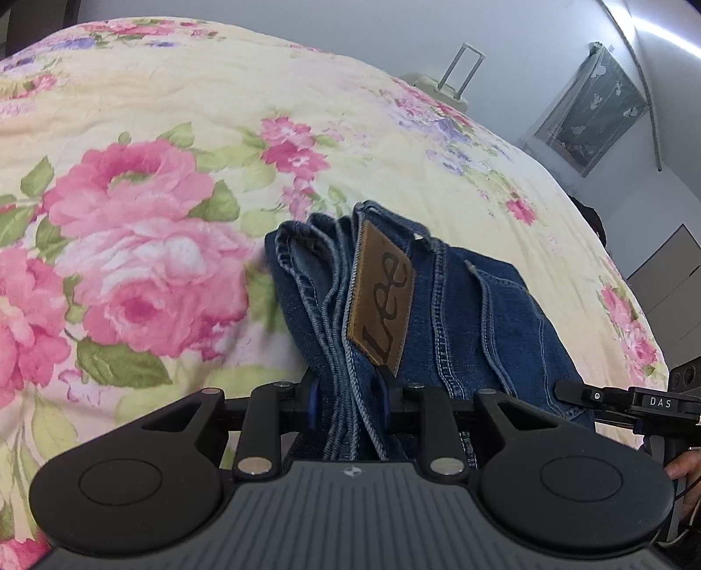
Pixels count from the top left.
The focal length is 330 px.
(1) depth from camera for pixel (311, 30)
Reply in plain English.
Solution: Roughly 137.6 cm.
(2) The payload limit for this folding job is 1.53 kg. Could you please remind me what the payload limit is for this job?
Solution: 1.53 kg
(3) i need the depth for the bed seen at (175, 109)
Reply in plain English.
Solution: Around 27.7 cm.
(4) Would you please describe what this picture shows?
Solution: A black gripper is at a folded pair of dark blue jeans with a brown Lee patch, lying on a pink floral cover, with another black device and part of a hand at the right edge.
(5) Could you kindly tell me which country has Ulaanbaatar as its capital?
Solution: Ulaanbaatar is the capital of Mongolia.
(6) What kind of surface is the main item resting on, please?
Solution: It is resting on a bed-like surface covered in cream fabric with pink flowers and green leaves.
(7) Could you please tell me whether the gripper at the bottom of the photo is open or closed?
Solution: Partly open
